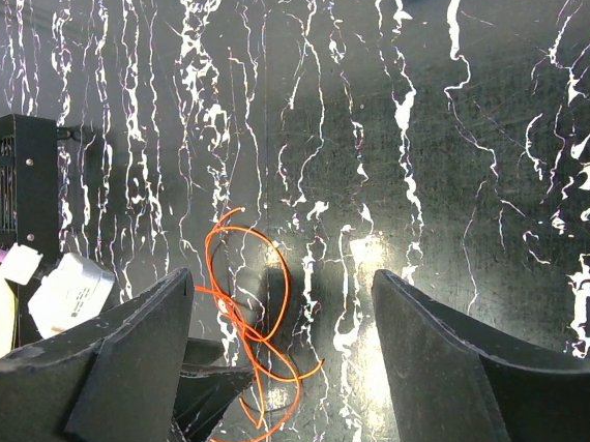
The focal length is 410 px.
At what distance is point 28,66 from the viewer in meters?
0.61

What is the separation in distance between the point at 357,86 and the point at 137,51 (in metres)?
0.29

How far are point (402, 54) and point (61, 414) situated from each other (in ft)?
1.00

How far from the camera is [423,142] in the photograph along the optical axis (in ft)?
0.95

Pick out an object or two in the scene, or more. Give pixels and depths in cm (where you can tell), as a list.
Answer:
- cables (253, 334)
- rack (3, 170)
- worktop (490, 127): 26.7 cm

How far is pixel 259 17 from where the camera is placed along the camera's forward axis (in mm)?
367

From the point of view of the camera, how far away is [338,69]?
325 mm

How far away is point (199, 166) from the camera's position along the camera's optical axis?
41.3cm

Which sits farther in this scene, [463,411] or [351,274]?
[351,274]

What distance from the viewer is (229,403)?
0.32m

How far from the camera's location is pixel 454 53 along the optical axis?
27.8cm

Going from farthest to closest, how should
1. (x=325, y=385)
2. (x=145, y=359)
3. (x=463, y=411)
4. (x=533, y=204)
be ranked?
(x=325, y=385) → (x=533, y=204) → (x=145, y=359) → (x=463, y=411)

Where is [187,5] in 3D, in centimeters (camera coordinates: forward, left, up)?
(41.7, 11.1, 22.3)

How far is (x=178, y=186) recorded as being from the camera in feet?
1.41

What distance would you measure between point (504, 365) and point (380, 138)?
26.2 cm

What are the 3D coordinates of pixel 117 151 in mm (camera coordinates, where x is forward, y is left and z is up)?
(489, 217, 85)

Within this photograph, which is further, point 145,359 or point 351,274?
point 351,274

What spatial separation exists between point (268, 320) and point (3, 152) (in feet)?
1.90
